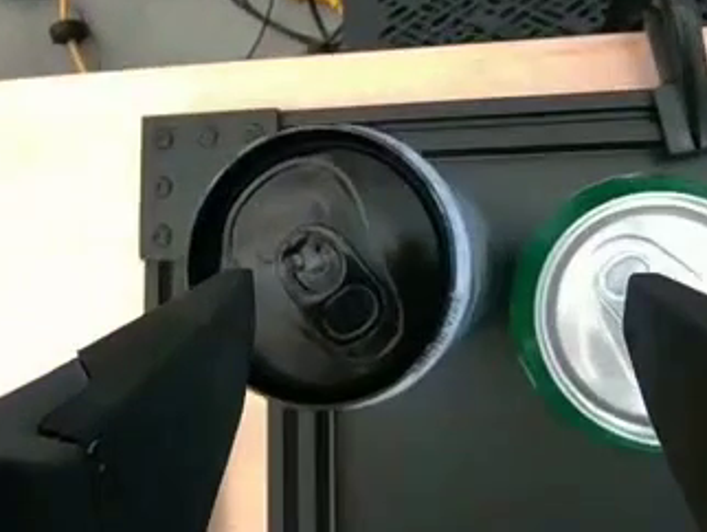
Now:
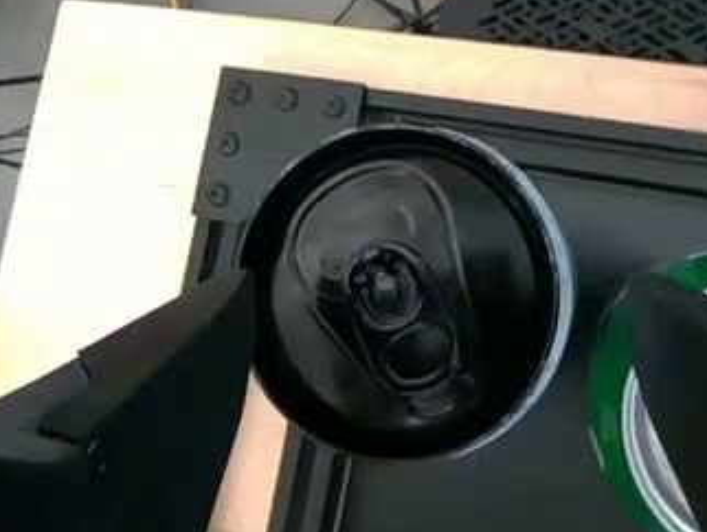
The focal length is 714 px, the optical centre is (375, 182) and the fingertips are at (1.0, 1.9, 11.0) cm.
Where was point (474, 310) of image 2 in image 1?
[389, 268]
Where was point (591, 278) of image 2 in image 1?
[505, 236]
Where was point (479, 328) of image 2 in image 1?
[396, 282]
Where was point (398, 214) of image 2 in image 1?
[314, 202]
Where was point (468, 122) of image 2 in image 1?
[375, 123]
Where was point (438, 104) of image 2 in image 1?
[346, 113]
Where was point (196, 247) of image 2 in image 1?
[150, 288]
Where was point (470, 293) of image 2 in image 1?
[384, 255]
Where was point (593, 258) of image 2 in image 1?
[502, 218]
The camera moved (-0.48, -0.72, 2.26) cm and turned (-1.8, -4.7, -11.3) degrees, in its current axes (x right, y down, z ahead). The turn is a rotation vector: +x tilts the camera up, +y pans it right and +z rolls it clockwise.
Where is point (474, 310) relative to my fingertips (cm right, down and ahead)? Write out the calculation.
Same point in image 1: (389, 268)
Lens distortion: small
Without the rotation = (389, 268) rotated by (1.8, 4.7, 11.3) degrees = (432, 253)
Parallax in y = 253 - 310 = -57 px
Pixels from centre = 253 - 182 = 71 px
Depth = (focal length · move down - pixels from centre · move ahead) / parallax = (714 · (-0.72) - 71 · 2.26) / (-57) = (-514.08 - 160.46) / (-57) = -674.54 / (-57) = 11.8 cm
Right of the camera = (x - centre x) · depth / focal length = (474 - 375) · 11.8 / 714 = 1.6 cm
Down from the camera = (y - centre y) · depth / focal length = (310 - 182) · 11.8 / 714 = 2.1 cm
From the fingertips = (right, down, depth) - fingertips = (1.6, 2.1, 11.8) - (1.0, 1.9, 11.0) = (0.6, 0.2, 0.8) cm
Would the fingertips close on that exact spot? maybe
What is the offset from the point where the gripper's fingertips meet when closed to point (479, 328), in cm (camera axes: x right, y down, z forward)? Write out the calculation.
Same point in image 1: (396, 282)
Lens distortion: small
Without the rotation = (396, 282) rotated by (1.8, 4.7, 11.3) degrees = (436, 268)
Parallax in y = 268 - 328 = -60 px
Pixels from centre = 268 - 182 = 86 px
Depth = (focal length · move down - pixels from centre · move ahead) / parallax = (714 · (-0.72) - 86 · 2.26) / (-60) = (-514.08 - 194.36) / (-60) = -708.44 / (-60) = 11.8 cm
Right of the camera = (x - centre x) · depth / focal length = (479 - 375) · 11.8 / 714 = 1.7 cm
Down from the camera = (y - centre y) · depth / focal length = (328 - 182) · 11.8 / 714 = 2.4 cm
From the fingertips = (right, down, depth) - fingertips = (1.7, 2.4, 11.8) - (1.0, 1.9, 11.0) = (0.7, 0.5, 0.8) cm
Would the fingertips close on that exact spot? maybe
